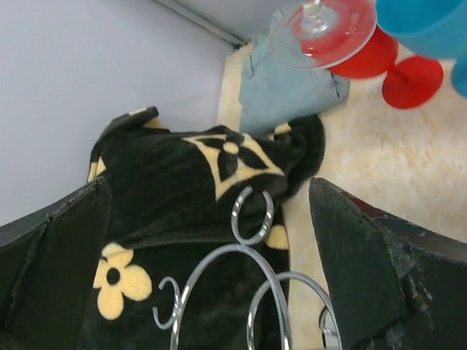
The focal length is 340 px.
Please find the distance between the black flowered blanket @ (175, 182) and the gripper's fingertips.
0.343m

